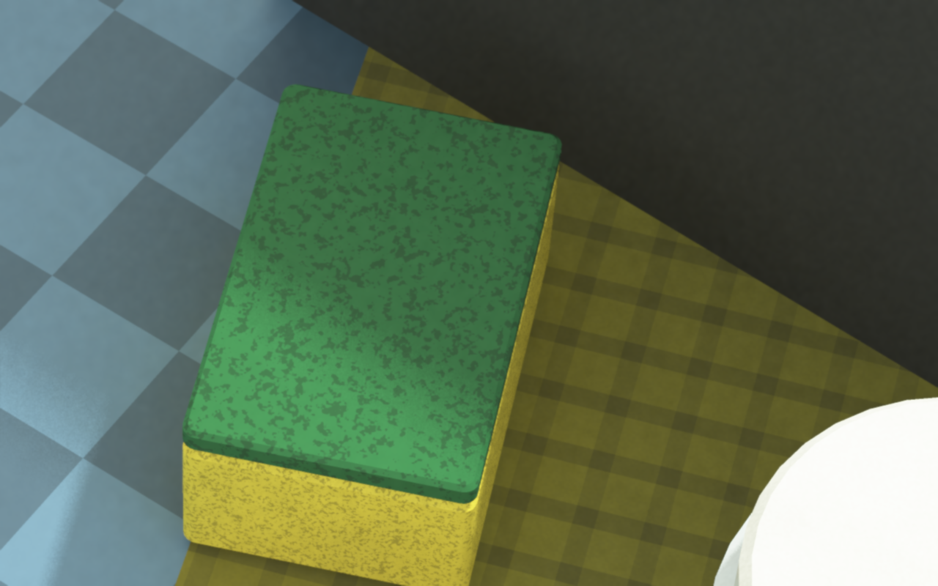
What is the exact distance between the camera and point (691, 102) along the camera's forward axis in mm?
815

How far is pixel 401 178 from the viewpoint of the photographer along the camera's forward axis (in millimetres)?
803

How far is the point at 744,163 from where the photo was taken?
2.685 ft

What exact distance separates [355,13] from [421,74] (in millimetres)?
19

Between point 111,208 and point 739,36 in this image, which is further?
point 111,208

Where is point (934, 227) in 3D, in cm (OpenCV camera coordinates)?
(9.2, -1.3, 79.4)

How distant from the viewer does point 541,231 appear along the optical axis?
2.631ft

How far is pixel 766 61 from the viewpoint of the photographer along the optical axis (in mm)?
791

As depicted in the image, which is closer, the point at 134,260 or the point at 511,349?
the point at 511,349

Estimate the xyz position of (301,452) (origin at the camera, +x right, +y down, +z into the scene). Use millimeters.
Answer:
(-32, 30, 764)

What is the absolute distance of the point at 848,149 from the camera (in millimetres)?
794

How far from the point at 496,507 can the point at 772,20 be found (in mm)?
112

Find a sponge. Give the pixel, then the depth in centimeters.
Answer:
(370,339), 78.0 centimeters

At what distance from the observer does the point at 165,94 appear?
2.835ft

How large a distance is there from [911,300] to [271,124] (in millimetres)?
144

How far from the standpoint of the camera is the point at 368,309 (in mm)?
784

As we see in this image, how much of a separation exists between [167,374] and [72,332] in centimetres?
2.2
